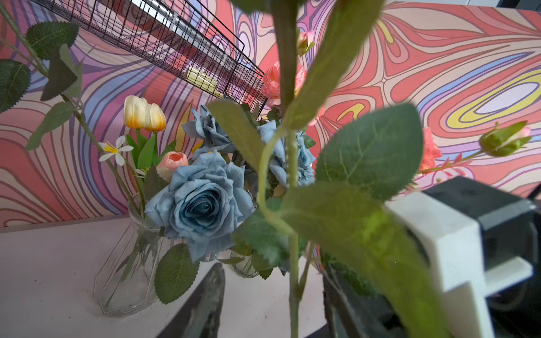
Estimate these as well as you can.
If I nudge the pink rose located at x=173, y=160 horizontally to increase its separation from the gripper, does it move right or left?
left

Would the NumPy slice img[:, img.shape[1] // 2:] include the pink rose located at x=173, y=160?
no

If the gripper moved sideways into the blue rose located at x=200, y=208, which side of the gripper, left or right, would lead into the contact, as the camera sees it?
left

